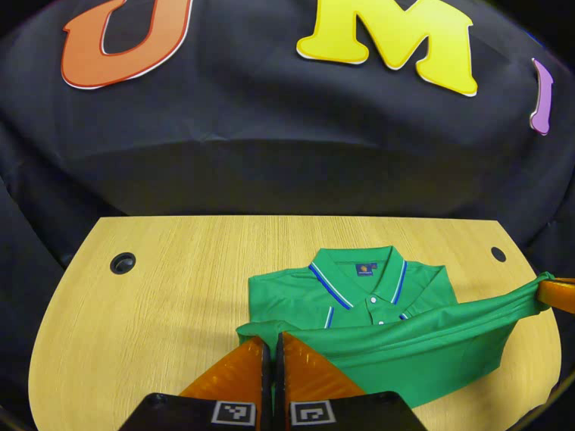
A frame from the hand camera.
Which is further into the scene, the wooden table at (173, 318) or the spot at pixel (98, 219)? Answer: The spot at pixel (98, 219)
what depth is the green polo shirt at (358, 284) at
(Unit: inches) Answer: 14.1 in
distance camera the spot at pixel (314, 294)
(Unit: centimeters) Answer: 34.2 cm
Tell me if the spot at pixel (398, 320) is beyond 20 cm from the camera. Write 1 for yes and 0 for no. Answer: 1
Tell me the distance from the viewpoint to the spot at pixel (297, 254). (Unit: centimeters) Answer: 41.6 cm
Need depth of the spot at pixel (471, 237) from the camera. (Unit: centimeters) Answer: 48.4 cm
